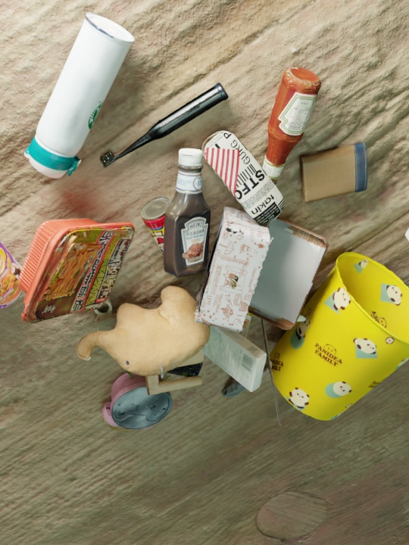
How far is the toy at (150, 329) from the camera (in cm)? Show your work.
Edges: (76, 352), (195, 305)
Actual size ≈ 21.6 cm
Size in the image = sqrt((195 - 76)^2 + (352 - 305)^2) = 128 px
Focal length ≈ 690 px
Distance from the camera = focal length * actual size / size in the image = 690 * 21.6 / 128 = 116.4 cm
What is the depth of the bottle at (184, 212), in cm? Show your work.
Edges: (189, 148), (185, 276)
Actual size ≈ 19.8 cm
Size in the image = sqrt((189 - 185)^2 + (276 - 148)^2) = 128 px
Distance from the camera = focal length * actual size / size in the image = 690 * 19.8 / 128 = 106.7 cm
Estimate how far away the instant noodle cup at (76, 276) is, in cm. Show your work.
Edges: (23, 264), (122, 264)
Actual size ≈ 15.0 cm
Size in the image = 122 - 23 = 99 px
Distance from the camera = focal length * actual size / size in the image = 690 * 15.0 / 99 = 104.5 cm
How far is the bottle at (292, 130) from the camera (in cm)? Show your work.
Edges: (306, 68), (268, 177)
Actual size ≈ 17.8 cm
Size in the image = sqrt((306 - 268)^2 + (177 - 68)^2) = 115 px
Distance from the camera = focal length * actual size / size in the image = 690 * 17.8 / 115 = 106.8 cm
